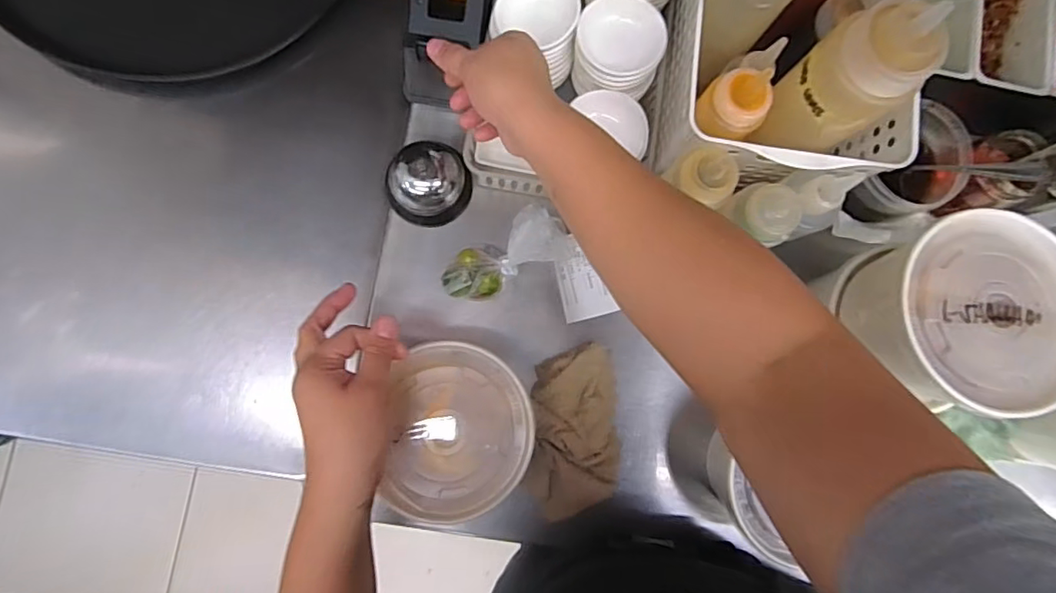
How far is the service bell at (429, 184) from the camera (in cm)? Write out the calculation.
Opposite edges: (384, 183), (472, 183)
Actual size ≈ 8.4 cm
Apparent size = 472 − 384 = 88 px
Focal length ≈ 550 px
Distance from the camera = focal length × actual size ÷ apparent size = 550 × 8.4 ÷ 88 = 52.5 cm
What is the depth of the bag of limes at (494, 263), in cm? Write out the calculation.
Opposite edges: (442, 285), (562, 224)
Actual size ≈ 11.8 cm
Apparent size = √((562 − 442)² + (285 − 224)²) = 135 px
Distance from the camera = focal length × actual size ÷ apparent size = 550 × 11.8 ÷ 135 = 48.1 cm
